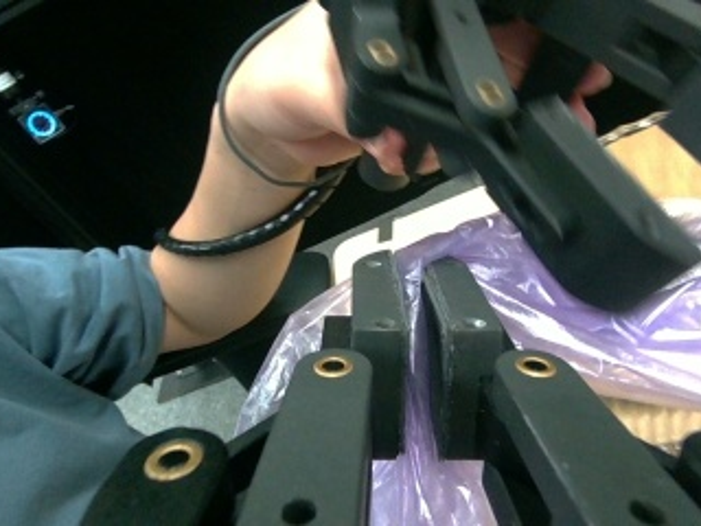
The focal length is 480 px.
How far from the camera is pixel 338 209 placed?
4.451ft

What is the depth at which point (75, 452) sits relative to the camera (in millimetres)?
317

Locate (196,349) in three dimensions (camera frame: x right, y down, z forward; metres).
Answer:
(-0.147, 0.083, 0.460)

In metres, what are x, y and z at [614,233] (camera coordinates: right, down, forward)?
(0.042, -0.005, 0.073)

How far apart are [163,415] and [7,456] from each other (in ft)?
4.47

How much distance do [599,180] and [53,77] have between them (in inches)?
55.38

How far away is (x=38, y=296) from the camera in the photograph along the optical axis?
0.33 m

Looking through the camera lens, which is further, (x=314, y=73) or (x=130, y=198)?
(x=130, y=198)

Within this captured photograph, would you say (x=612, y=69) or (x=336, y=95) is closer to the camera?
(x=612, y=69)

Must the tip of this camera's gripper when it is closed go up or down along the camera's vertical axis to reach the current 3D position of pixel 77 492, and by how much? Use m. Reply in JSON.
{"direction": "down", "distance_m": 0.139}

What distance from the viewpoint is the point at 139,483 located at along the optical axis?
0.05 m

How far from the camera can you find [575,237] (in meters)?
0.08

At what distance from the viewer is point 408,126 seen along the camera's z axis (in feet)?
0.32

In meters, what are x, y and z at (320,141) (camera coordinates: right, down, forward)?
(-0.013, -0.054, 0.213)

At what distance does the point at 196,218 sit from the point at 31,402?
0.553ft

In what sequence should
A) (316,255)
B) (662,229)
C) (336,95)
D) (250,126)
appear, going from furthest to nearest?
(316,255), (250,126), (336,95), (662,229)

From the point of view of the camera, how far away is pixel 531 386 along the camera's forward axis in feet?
0.21

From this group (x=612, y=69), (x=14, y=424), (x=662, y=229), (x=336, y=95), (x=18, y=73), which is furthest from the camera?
(x=18, y=73)

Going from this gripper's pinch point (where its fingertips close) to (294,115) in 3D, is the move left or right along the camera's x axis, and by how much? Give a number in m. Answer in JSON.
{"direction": "left", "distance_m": 0.034}

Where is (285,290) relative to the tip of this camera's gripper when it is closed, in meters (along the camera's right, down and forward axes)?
(-0.074, 0.020, 0.345)

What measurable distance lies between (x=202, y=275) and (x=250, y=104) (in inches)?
6.38

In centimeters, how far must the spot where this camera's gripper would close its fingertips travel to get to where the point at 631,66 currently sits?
8.5

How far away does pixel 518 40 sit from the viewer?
0.456ft

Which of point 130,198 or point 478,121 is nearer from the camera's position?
point 478,121

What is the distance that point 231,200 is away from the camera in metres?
0.28

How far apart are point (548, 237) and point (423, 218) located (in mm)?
517

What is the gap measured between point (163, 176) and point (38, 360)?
44.82 inches
